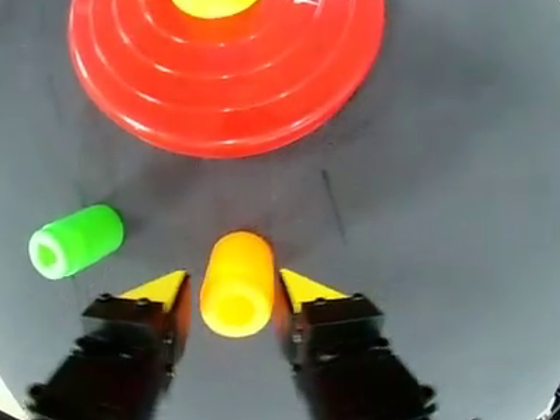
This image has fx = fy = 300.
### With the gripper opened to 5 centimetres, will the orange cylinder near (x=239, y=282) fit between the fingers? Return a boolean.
True

